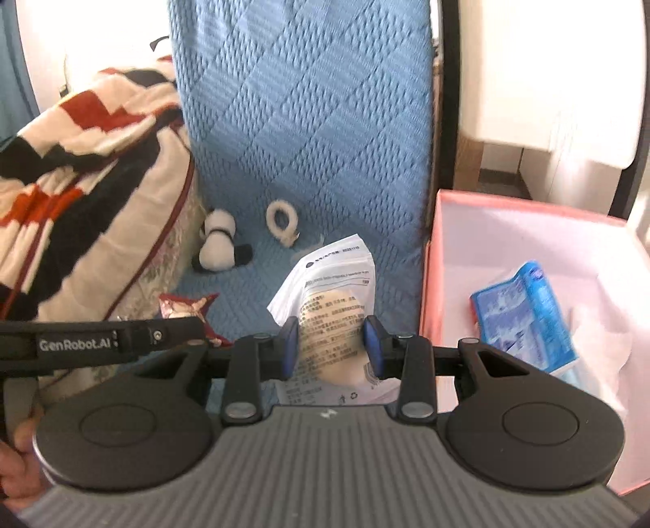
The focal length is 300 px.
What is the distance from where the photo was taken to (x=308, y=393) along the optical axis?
12.5 centimetres

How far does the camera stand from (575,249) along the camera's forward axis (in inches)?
12.84

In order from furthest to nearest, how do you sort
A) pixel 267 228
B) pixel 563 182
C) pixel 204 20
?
pixel 563 182 → pixel 267 228 → pixel 204 20

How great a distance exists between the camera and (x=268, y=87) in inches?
13.64

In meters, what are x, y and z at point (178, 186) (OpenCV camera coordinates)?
(-0.233, -0.100, 0.417)

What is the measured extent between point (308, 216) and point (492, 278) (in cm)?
28.9

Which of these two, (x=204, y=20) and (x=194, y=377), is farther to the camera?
(x=204, y=20)

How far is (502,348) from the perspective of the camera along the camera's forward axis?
0.268 m

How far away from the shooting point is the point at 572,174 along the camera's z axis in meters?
0.670

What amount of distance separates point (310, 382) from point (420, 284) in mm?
301

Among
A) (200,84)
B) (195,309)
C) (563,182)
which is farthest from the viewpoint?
(563,182)

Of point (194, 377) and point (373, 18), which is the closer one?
point (194, 377)

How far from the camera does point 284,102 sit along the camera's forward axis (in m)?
0.354

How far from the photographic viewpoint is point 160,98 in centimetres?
52.8

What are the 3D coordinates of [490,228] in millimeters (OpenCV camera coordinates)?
(209, -30, 352)

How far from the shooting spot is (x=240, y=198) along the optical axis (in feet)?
1.548

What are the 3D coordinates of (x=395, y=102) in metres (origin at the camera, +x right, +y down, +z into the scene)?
(0.076, -0.172, 0.315)

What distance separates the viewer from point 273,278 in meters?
0.427

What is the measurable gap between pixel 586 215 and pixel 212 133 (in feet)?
1.802

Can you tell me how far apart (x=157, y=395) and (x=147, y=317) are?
1.327 feet

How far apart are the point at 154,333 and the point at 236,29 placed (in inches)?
14.60

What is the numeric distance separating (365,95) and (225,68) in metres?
0.194

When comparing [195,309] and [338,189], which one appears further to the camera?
[338,189]
